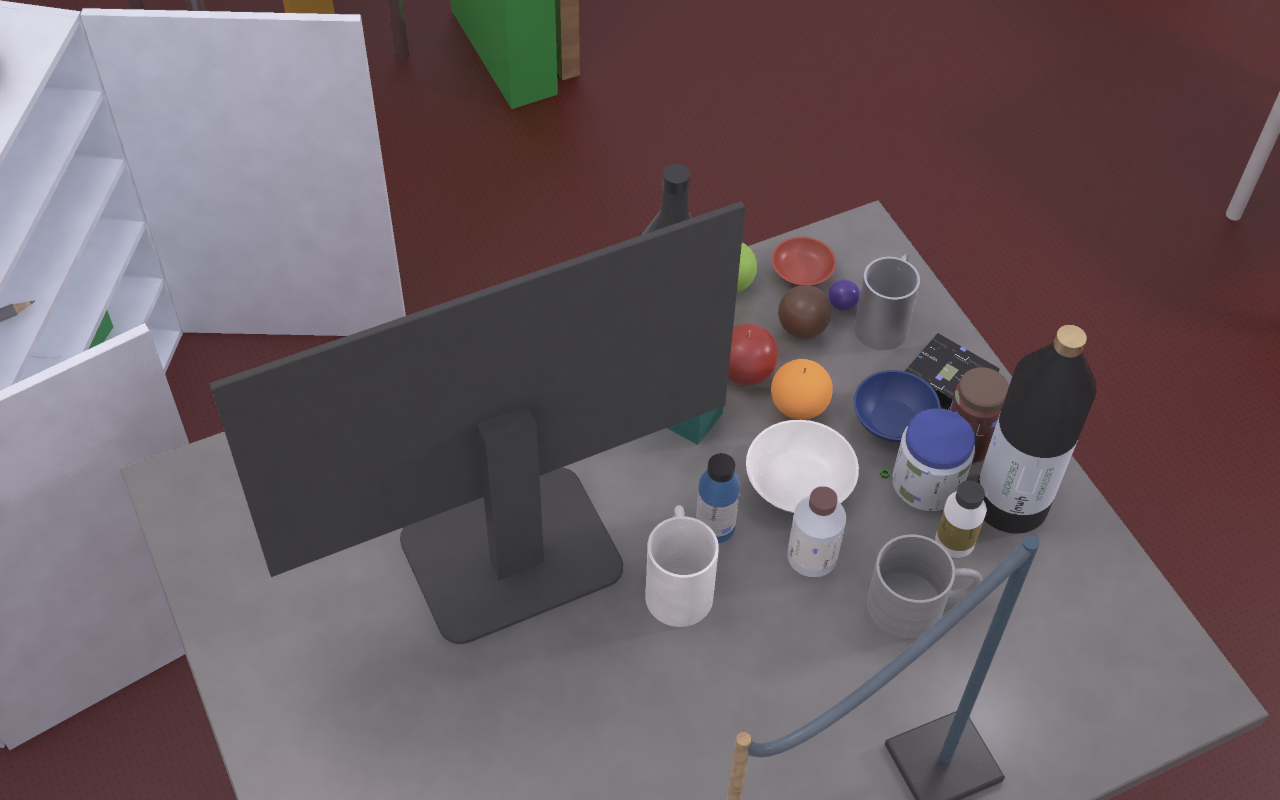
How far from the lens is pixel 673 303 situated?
5.420ft

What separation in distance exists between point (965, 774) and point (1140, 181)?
1711 mm

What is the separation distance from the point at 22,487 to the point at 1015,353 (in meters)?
1.645

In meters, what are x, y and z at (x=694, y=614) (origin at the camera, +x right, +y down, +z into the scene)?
(0.060, 0.235, 1.825)

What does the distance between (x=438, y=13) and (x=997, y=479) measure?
1.909 m

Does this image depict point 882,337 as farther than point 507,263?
No

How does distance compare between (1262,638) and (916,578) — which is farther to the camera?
(1262,638)

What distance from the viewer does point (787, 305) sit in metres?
2.046

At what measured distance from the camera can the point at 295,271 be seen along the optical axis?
2.725 metres

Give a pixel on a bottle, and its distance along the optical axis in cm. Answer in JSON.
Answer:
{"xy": [719, 496], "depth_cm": 183.1}

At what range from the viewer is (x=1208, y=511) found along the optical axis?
268.5 cm

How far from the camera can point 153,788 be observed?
2373 millimetres

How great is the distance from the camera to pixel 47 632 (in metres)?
2.259

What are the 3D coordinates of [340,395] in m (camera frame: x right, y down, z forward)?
(-0.275, -0.004, 1.529)

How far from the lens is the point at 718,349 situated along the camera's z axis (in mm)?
1751

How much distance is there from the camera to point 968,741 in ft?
5.742

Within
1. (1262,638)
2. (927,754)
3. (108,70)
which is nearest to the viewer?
(927,754)

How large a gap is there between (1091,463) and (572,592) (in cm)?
120.9
